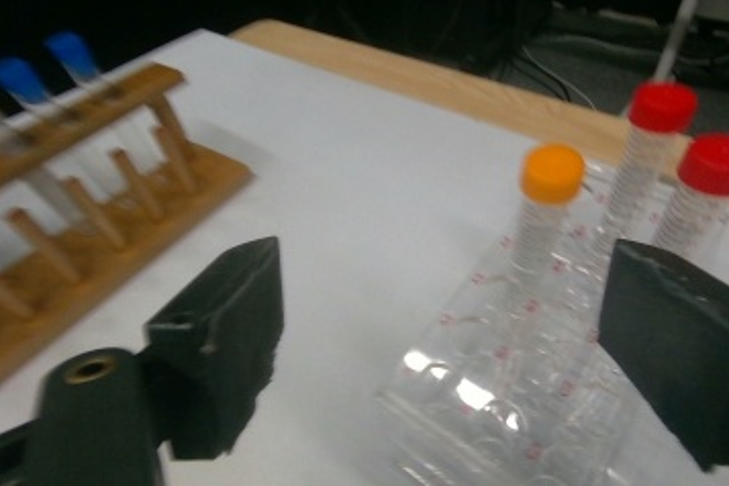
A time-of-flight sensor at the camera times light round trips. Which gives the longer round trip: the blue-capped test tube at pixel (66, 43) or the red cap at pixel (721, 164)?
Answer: The blue-capped test tube
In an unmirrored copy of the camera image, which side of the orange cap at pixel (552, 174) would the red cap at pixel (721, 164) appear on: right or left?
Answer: Right
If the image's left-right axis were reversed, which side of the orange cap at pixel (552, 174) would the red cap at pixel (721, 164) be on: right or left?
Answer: Left
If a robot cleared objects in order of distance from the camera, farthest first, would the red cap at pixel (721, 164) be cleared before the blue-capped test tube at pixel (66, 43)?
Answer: No
